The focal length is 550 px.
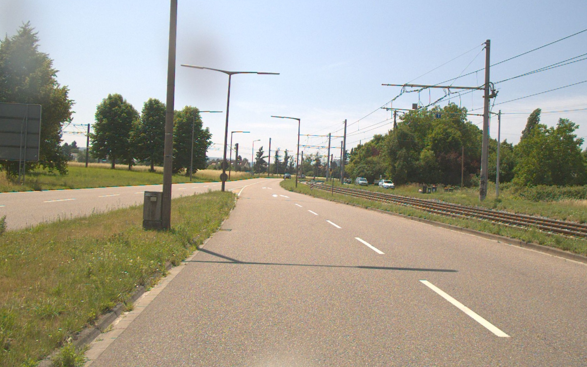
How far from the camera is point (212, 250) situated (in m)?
11.2

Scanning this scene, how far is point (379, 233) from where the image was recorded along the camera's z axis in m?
15.4

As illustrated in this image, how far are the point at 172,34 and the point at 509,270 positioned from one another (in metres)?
9.12

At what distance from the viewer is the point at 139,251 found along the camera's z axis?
9.07 meters

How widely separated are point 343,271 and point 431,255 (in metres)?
2.90

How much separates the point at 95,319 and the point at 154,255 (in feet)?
11.5

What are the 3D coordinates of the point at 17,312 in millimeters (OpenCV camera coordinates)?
(-2491, 1109, 4999)

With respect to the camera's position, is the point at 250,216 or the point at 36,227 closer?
the point at 36,227

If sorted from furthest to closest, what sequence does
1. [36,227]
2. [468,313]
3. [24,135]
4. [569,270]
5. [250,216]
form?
1. [24,135]
2. [250,216]
3. [36,227]
4. [569,270]
5. [468,313]

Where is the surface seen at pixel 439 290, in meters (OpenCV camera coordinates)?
(2.01, 1.40, 7.53)

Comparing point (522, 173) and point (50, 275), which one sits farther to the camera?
point (522, 173)

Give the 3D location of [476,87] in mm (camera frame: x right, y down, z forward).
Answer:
(12242, -6129, 36541)

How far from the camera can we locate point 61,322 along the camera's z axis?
5106 mm

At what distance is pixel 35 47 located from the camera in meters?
35.7

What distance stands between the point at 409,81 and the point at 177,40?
25151 millimetres

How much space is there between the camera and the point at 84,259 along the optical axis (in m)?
7.92

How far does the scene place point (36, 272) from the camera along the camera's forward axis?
21.9ft

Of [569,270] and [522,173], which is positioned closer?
[569,270]

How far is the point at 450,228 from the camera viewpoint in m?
17.8

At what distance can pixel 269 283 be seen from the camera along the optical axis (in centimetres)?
776

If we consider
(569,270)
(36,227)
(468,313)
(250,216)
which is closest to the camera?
(468,313)

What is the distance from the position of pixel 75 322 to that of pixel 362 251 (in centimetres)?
725

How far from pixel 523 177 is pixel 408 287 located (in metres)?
57.4
